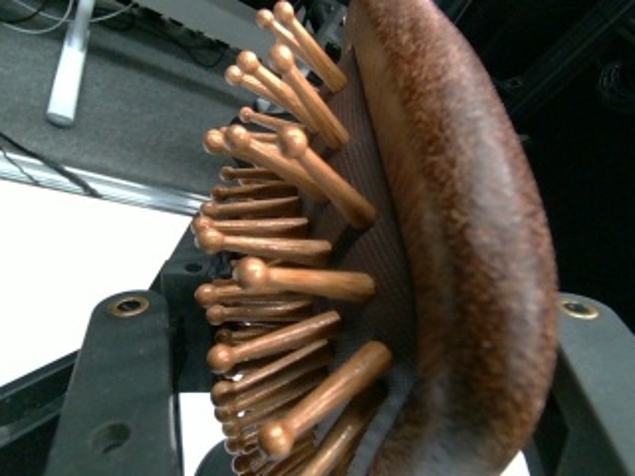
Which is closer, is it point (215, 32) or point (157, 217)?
point (157, 217)

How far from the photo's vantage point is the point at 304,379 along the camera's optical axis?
8.1 centimetres

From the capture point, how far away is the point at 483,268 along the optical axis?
0.053 metres

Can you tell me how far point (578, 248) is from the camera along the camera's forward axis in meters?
1.129

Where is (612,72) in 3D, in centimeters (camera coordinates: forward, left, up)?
(109.9, -73.8, 41.5)

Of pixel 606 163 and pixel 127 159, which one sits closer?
pixel 606 163

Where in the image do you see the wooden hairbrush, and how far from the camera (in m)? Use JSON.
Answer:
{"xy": [437, 248], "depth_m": 0.056}

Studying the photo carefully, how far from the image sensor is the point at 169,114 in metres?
1.500

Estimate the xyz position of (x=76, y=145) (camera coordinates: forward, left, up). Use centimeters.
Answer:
(118.9, 68.3, 26.1)

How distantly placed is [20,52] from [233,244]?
1593mm

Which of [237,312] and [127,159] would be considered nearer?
[237,312]

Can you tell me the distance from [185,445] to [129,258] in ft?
0.502

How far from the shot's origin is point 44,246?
1.022 feet

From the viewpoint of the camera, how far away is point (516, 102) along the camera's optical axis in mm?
1202

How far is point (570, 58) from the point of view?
3.638 feet

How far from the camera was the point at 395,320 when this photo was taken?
6.7 centimetres

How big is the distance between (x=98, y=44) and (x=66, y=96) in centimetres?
40.5

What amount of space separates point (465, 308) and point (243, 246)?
0.040 metres
